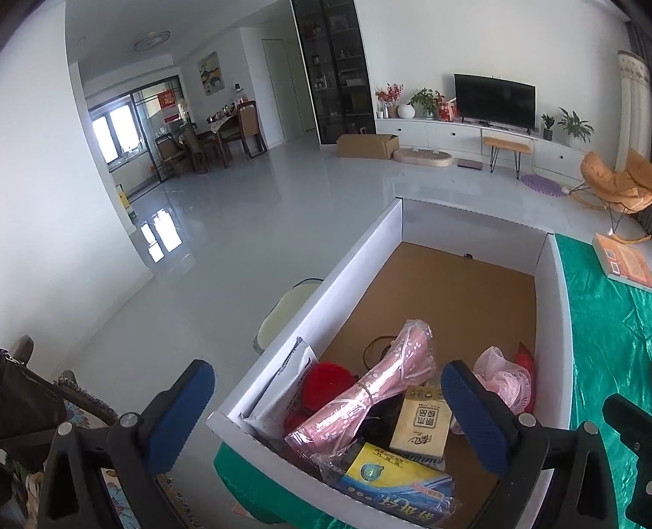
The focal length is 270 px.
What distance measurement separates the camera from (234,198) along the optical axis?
2483 millimetres

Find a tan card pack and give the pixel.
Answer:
(421, 423)

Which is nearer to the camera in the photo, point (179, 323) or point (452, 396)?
point (452, 396)

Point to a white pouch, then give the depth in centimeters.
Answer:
[285, 380], 27.8 centimeters

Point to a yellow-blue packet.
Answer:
[392, 476]

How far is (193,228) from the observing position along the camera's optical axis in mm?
2176

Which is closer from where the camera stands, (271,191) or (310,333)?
(310,333)

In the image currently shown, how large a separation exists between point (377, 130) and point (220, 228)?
189.8 centimetres

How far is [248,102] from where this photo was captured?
3.15 metres

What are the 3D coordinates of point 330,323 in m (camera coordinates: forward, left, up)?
(0.386, -0.007, -0.086)

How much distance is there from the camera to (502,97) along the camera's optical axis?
5.666 ft

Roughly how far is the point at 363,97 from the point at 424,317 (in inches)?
111.18

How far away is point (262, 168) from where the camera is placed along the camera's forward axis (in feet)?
9.91

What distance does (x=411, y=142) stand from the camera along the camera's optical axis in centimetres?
246.2

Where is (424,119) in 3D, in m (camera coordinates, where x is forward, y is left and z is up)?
(2.255, -0.969, 1.453)

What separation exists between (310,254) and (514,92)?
93.75 inches

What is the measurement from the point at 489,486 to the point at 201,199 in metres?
3.14

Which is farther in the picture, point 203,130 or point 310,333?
point 203,130

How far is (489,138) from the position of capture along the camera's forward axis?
192.8 cm

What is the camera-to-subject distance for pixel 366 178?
86.83 inches
